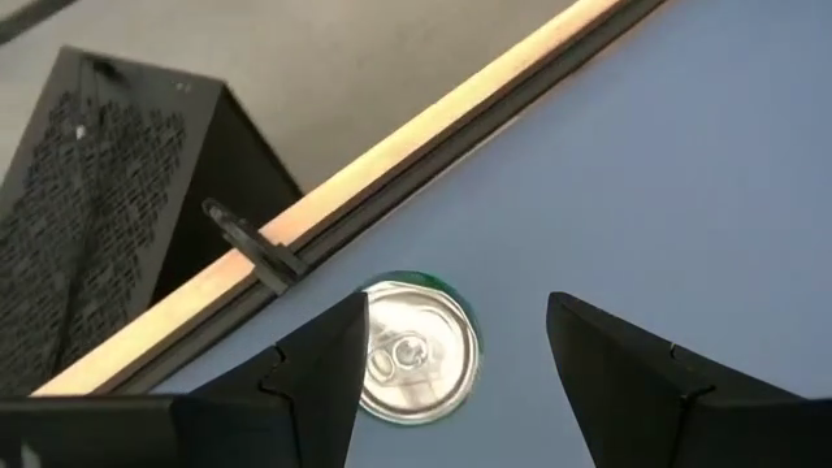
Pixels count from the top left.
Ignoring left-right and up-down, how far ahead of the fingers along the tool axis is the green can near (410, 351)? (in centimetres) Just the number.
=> 4.0
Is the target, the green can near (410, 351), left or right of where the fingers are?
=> left
